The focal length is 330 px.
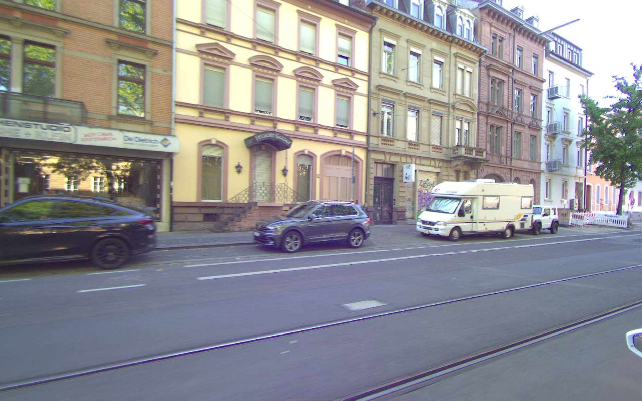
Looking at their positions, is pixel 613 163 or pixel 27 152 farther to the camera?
pixel 613 163

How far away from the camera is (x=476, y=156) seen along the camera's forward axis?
23.9 metres

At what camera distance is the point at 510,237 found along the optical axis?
16.3 m

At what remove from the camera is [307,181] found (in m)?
18.8

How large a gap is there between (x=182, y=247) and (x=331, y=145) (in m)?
10.6

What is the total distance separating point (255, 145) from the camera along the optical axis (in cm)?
1661

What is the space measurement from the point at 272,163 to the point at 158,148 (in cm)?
575

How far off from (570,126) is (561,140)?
256 cm

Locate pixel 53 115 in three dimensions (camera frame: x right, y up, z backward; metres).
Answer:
(-9.76, 3.05, -11.91)

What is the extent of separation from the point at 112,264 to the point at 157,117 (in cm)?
822

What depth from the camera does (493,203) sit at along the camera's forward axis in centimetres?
1660

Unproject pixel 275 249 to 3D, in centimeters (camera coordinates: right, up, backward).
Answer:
(-163, -149, -1106)

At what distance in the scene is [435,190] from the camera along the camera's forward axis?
16567mm

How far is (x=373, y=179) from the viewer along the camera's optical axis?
21.0 metres

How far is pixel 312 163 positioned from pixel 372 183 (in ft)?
21.4

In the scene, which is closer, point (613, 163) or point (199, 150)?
point (199, 150)

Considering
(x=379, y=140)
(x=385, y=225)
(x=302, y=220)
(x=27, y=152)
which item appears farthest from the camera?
(x=379, y=140)

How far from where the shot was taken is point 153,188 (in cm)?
1435

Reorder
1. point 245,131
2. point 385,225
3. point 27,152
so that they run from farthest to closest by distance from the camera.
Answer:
point 385,225 → point 245,131 → point 27,152

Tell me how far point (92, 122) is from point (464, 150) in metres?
22.0

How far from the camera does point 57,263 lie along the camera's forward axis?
8115 mm

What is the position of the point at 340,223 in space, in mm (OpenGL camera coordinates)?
(625, -720, -11918)

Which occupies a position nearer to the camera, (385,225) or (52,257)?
(52,257)
